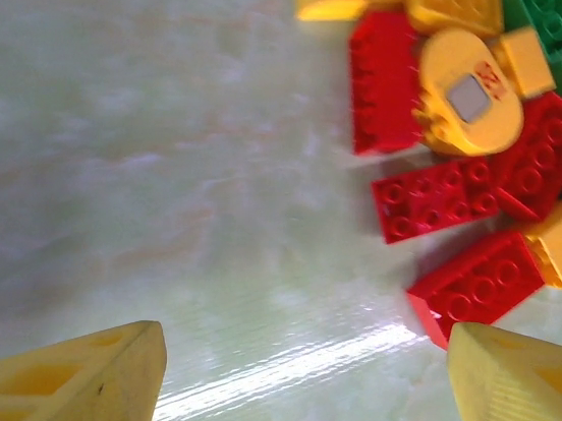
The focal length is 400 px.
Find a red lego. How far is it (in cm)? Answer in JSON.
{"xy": [492, 276], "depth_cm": 20.2}
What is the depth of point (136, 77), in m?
0.19
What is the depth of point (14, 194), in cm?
17.5
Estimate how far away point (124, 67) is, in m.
0.19
